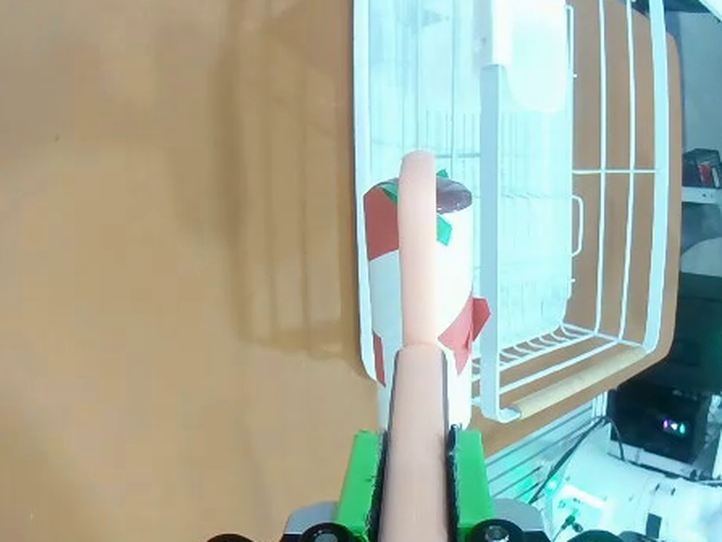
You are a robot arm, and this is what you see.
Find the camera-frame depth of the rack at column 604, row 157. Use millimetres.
742
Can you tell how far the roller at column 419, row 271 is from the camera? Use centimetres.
18.1
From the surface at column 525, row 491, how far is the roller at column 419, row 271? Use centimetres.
80.8
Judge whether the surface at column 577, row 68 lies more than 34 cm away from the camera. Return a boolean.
true
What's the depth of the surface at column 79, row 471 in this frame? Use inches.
13.3
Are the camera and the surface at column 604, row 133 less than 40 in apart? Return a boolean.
true
